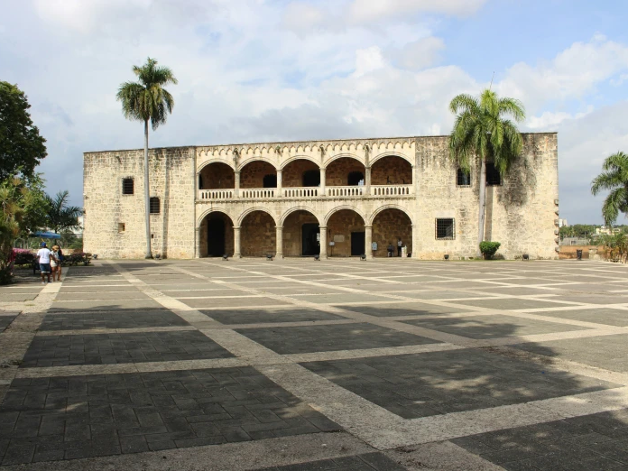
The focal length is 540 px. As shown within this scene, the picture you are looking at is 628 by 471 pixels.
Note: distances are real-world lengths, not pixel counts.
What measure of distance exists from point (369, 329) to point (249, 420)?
14.6 feet

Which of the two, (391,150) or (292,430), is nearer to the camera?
(292,430)

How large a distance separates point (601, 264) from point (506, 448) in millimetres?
27547

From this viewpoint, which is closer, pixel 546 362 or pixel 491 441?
pixel 491 441

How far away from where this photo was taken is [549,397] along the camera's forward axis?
506cm

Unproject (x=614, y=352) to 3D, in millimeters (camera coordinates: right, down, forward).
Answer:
(3847, 1499, 6965)

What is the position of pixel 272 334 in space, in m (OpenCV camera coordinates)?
(-0.63, 1.50, 8.18)

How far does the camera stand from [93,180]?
117ft

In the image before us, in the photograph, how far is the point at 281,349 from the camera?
708 cm

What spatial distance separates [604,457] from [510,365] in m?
2.63

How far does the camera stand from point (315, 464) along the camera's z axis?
11.8 feet

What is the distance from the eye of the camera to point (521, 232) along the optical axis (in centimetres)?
3190

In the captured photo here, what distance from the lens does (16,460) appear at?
357cm

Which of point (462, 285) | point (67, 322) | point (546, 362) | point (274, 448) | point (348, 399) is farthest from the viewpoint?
point (462, 285)

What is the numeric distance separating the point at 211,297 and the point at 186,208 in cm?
2287

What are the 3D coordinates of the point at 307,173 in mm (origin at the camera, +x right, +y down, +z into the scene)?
(-470, -4254, 37028)

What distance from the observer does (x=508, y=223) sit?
32.0 m

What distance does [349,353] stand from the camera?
272 inches

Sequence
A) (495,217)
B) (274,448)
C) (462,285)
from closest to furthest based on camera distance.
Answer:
(274,448), (462,285), (495,217)

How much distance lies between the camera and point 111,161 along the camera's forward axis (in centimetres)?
3551

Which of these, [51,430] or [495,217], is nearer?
[51,430]

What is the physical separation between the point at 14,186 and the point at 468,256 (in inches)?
944

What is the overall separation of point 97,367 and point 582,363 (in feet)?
18.4
